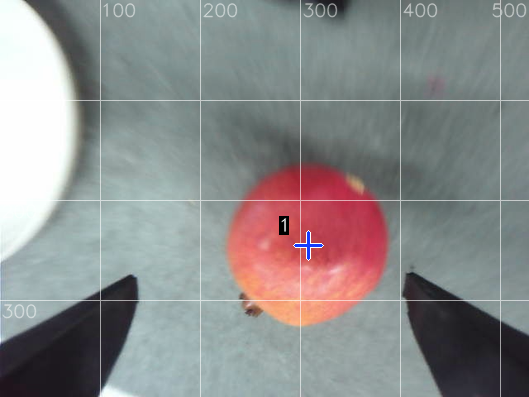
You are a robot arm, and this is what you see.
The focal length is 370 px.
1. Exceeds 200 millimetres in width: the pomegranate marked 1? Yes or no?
No.
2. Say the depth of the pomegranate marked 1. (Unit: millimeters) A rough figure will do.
158
